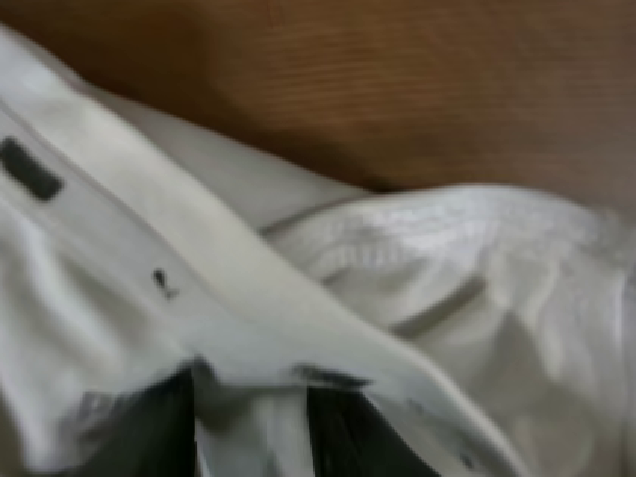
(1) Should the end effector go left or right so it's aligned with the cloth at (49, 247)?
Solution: Going by the photo, left.
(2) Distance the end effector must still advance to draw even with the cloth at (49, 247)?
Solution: Roughly 0.024 meters.
